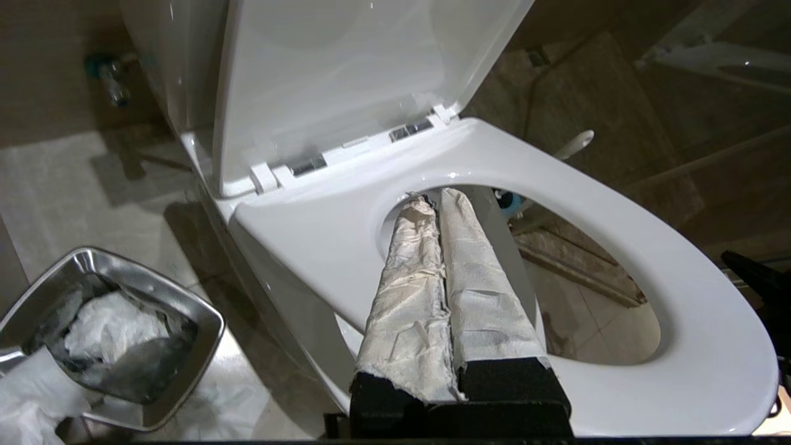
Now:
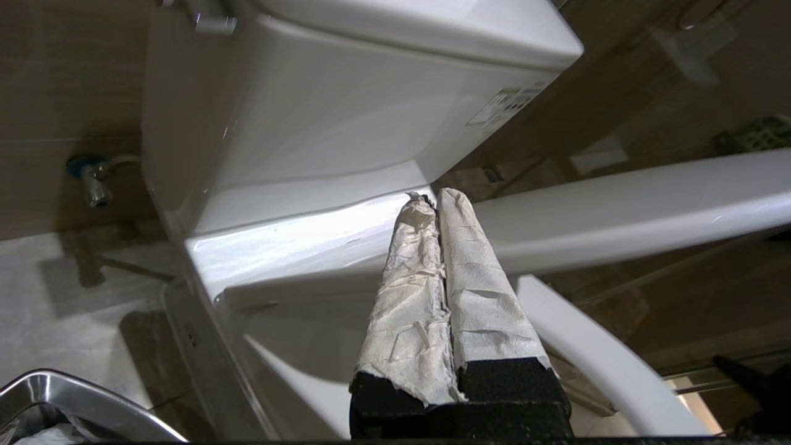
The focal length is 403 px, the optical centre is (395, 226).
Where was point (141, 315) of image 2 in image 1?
[182, 205]
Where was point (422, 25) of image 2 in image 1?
out of view
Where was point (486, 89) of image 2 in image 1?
out of view
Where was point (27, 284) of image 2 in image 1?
[83, 178]
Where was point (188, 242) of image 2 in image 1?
[183, 136]
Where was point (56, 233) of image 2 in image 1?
[98, 132]
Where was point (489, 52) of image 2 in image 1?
out of view
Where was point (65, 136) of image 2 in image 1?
[74, 35]
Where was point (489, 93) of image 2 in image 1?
out of view
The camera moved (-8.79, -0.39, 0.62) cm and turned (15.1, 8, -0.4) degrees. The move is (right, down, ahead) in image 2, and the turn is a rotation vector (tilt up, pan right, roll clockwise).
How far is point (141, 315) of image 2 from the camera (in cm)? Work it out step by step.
In image 1: (182, 205)
Lens distortion: small
With the camera's turn undone = (182, 205) rotated by (-15.1, -8, 0.4) degrees = (97, 314)
Shift in x = 97 − 141 = -44 px
Pixels from centre = 97 − 395 = -298 px
Depth = (focal length × move right − pixels from centre × move ahead) / shift = (403 × (-8.79) − (-298) × 0.62) / (-44) = (-3542.37 − (-184.76)) / (-44) = -3357.61 / (-44) = 76.3 cm
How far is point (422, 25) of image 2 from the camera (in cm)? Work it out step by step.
In image 1: out of view, so can't triangulate
Depth by eye ≈ 30.2 cm
